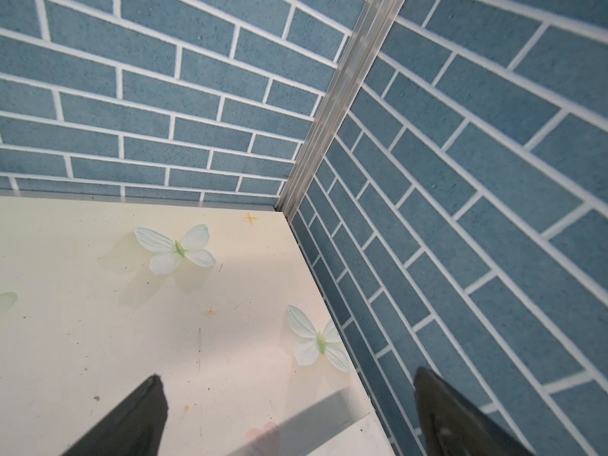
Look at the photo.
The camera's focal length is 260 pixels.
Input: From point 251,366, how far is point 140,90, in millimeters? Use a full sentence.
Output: The real-world distance between point 251,366 and point 140,90 is approximately 349 millimeters.
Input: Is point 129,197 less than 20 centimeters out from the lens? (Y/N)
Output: N.
